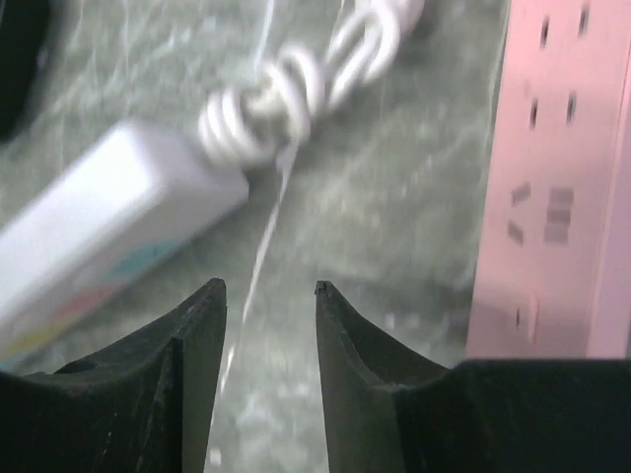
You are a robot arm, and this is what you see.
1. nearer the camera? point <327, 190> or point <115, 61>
point <327, 190>
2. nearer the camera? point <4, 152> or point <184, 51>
point <184, 51>
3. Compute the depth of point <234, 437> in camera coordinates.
Looks like 223 millimetres.
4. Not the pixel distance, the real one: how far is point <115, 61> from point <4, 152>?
About 103 millimetres.
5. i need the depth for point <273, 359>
It's about 215 millimetres away.
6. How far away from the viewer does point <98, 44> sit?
239 millimetres from the camera.
